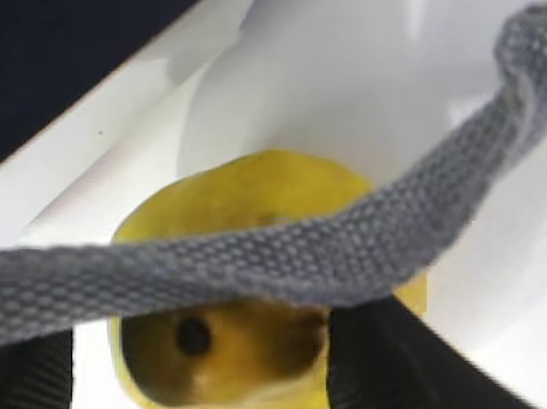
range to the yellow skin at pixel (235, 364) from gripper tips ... 10 millimeters.
